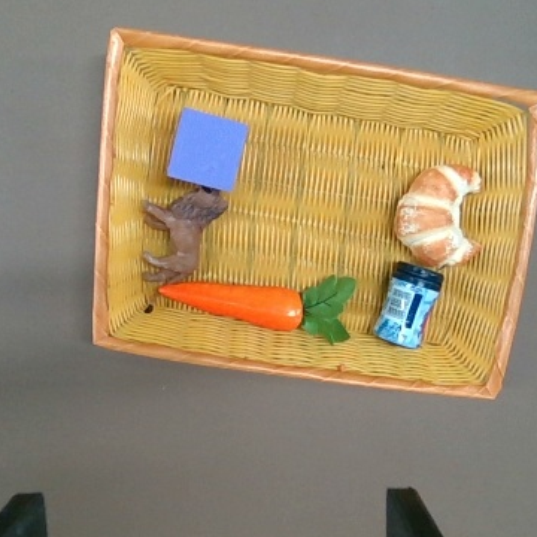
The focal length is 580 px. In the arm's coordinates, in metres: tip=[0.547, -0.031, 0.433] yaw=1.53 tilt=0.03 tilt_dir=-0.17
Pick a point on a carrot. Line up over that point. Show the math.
Carrot: at (237, 303)
Going straight down, the gripper lands at: (243, 288)
Error right in the image ≈ -0.005 m
Error up in the image ≈ -0.014 m
Image right, in the arm's axes = (cos(yaw), sin(yaw)) = (cos(1.53), sin(1.53)) = (0.041, 0.999)
Image up, in the arm's axes = (-sin(yaw), cos(yaw)) = (-0.999, 0.041)
Move = error right × image right + error up × image up = -0.005 × (0.041, 0.999) + (-0.014) × (-0.999, 0.041) = (0.014, -0.006) m
Goal = tip + move = (0.547, -0.031) + (0.014, -0.006) = (0.561, -0.037) m
Length of the move = √(0.014² + (-0.006)²) = 0.015 m
Lined up already (within 0.02 m)? 0.015 < 0.02, so yes
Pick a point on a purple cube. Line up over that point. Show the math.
Purple cube: at (208, 149)
Going straight down, the gripper lands at: (243, 288)
Error right in the image ≈ -0.027 m
Error up in the image ≈ 0.130 m
Image right, in the arm's axes = (cos(yaw), sin(yaw)) = (cos(1.53), sin(1.53)) = (0.041, 0.999)
Image up, in the arm's axes = (-sin(yaw), cos(yaw)) = (-0.999, 0.041)
Move = error right × image right + error up × image up = -0.027 × (0.041, 0.999) + 0.130 × (-0.999, 0.041) = (-0.131, -0.022) m
Goal = tip + move = (0.547, -0.031) + (-0.131, -0.022) = (0.416, -0.053) m
Length of the move = √((-0.131)² + (-0.022)²) = 0.133 m
Lined up already (within 0.02 m)? 0.133 ≥ 0.02, so no
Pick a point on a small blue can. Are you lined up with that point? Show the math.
Small blue can: at (409, 305)
Going straight down, the gripper lands at: (243, 288)
Error right in the image ≈ 0.159 m
Error up in the image ≈ -0.015 m
Image right, in the arm's axes = (cos(yaw), sin(yaw)) = (cos(1.53), sin(1.53)) = (0.041, 0.999)
Image up, in the arm's axes = (-sin(yaw), cos(yaw)) = (-0.999, 0.041)
Move = error right × image right + error up × image up = 0.159 × (0.041, 0.999) + (-0.015) × (-0.999, 0.041) = (0.022, 0.158) m
Goal = tip + move = (0.547, -0.031) + (0.022, 0.158) = (0.569, 0.127) m
Length of the move = √(0.022² + 0.158²) = 0.160 m
Lined up (within 0.02 m)? 0.160 ≥ 0.02, so no
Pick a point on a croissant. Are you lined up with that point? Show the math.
Croissant: at (439, 215)
Going straight down, the gripper lands at: (243, 288)
Error right in the image ≈ 0.184 m
Error up in the image ≈ 0.070 m
Image right, in the arm's axes = (cos(yaw), sin(yaw)) = (cos(1.53), sin(1.53)) = (0.041, 0.999)
Image up, in the arm's axes = (-sin(yaw), cos(yaw)) = (-0.999, 0.041)
Move = error right × image right + error up × image up = 0.184 × (0.041, 0.999) + 0.070 × (-0.999, 0.041) = (-0.062, 0.187) m
Goal = tip + move = (0.547, -0.031) + (-0.062, 0.187) = (0.485, 0.156) m
Length of the move = √((-0.062)² + 0.187²) = 0.197 m
Lined up (within 0.02 m)? 0.197 ≥ 0.02, so no
